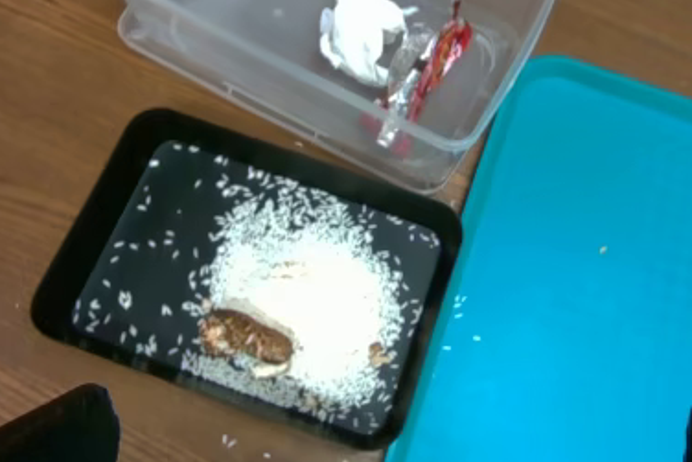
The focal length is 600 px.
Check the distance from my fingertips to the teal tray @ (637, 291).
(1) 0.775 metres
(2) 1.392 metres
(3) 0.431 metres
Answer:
3
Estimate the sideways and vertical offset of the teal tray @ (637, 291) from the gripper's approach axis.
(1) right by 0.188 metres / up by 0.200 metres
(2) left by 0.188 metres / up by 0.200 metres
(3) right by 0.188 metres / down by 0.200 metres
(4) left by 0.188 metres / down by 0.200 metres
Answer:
3
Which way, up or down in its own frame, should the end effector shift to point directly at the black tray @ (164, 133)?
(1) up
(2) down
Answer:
2
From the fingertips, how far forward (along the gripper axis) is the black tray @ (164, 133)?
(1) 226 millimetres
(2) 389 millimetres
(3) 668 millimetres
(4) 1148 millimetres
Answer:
2
